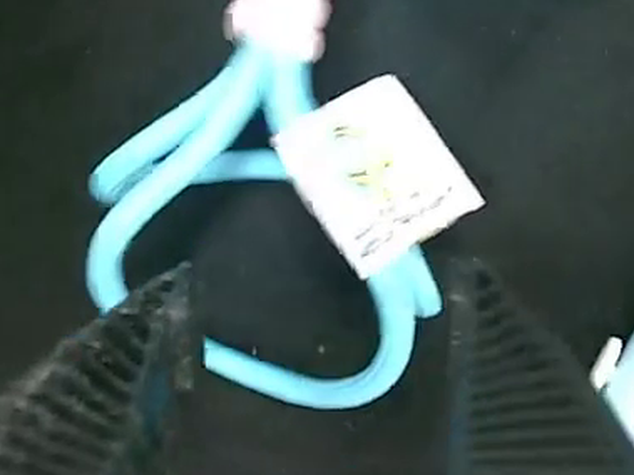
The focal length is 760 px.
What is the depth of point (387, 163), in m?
0.15
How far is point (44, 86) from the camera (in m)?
0.15
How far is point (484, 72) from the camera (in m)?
0.15
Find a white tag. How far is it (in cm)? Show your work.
Pixel: (377, 173)
Edge pixels: (331, 102), (418, 241)
Size in the image = sqrt((418 - 331)^2 + (241 - 102)^2) = 164 px
Physical size ≈ 3.2 cm
Depth = focal length * physical size / size in the image = 760 * 3.2 / 164 = 14.8 cm
